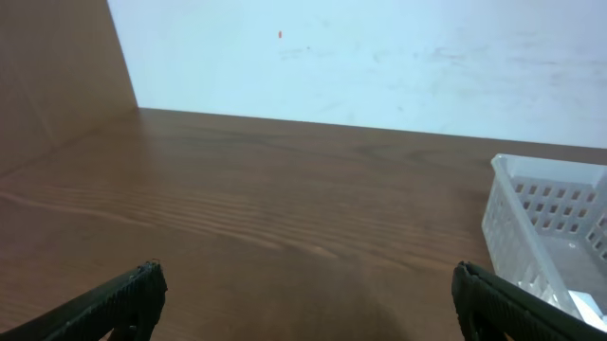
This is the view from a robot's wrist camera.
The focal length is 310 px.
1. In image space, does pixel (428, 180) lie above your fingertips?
Yes.
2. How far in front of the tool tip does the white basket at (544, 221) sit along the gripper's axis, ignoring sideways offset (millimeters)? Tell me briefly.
Around 217 millimeters forward.
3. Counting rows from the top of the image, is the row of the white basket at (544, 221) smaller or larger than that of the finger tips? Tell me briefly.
The row number is smaller for the white basket at (544, 221).
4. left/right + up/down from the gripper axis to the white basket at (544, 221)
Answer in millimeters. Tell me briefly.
Go 272 millimeters right and 132 millimeters down.
